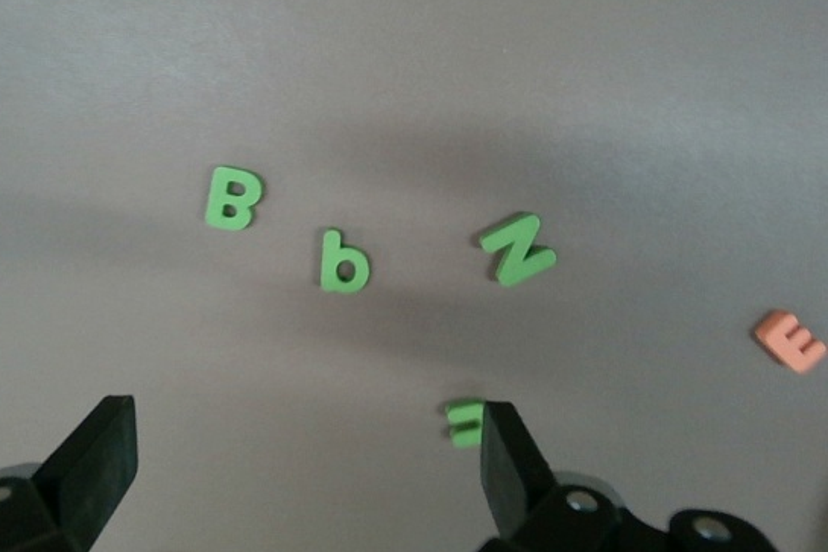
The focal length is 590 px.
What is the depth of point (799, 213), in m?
0.310
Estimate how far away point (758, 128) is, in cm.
30.2
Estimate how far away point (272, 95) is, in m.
0.296
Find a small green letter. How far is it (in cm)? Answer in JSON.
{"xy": [236, 187], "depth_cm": 30.3}
